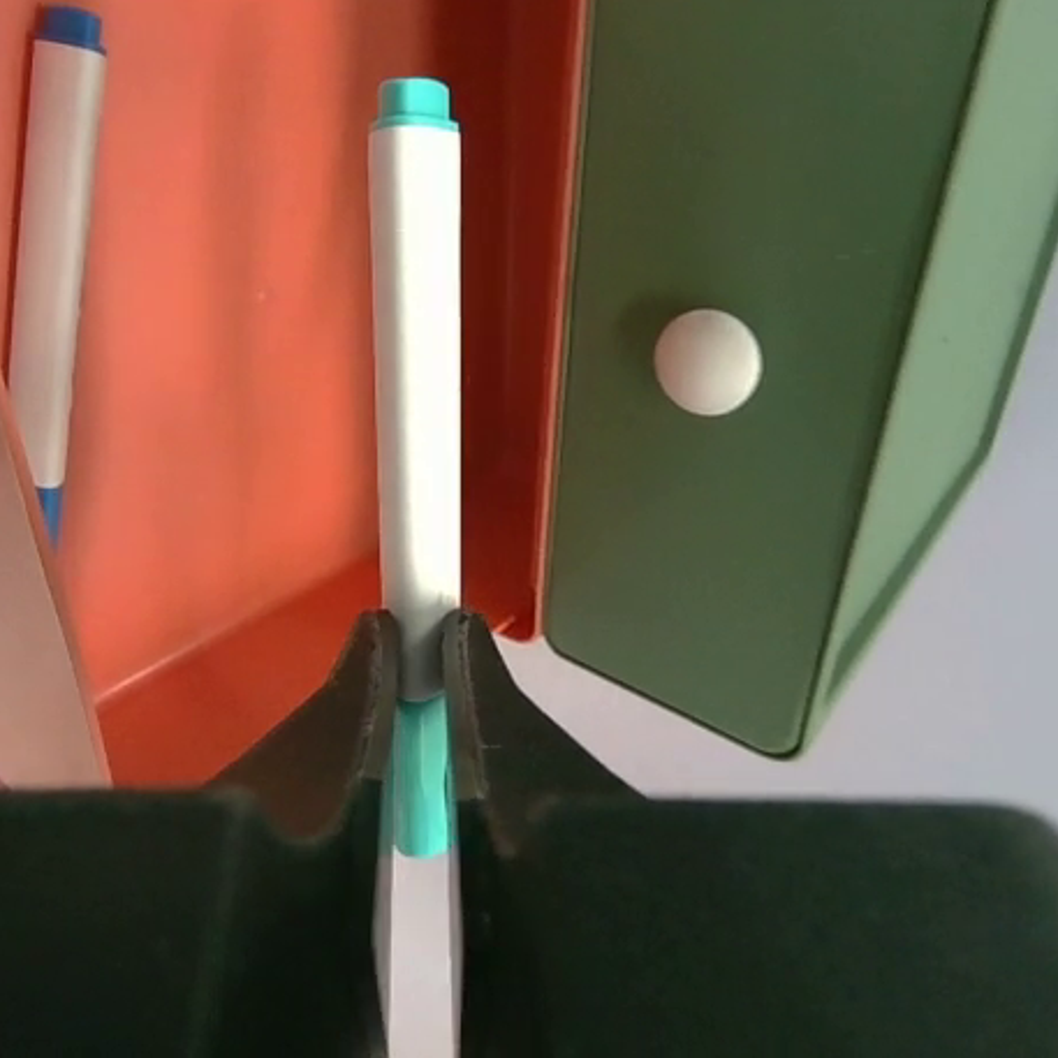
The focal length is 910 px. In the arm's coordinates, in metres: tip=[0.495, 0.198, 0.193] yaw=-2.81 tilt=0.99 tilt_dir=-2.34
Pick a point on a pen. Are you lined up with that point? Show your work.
Pen: at (70, 61)
Spot straight below the gripper: (69, 472)
Gap right in the picture: about 0.013 m
Gap up in the picture: about 0.082 m
Picture right, in the arm's axes = (cos(yaw), sin(yaw)) = (cos(-2.81), sin(-2.81)) = (-0.946, -0.326)
Picture up, in the arm's axes = (-sin(yaw), cos(yaw)) = (0.326, -0.946)
Move = gap right * picture right + gap up * picture up = 0.013 * (-0.946, -0.326) + 0.082 * (0.326, -0.946) = (0.014, -0.082) m
Goal = tip + move = (0.495, 0.198) + (0.014, -0.082) = (0.509, 0.116) m
Distance to move = sqrt(0.014^2 + (-0.082)^2) = 0.083 m
Lined up (within 0.02 m)? 0.083 >= 0.02, so no
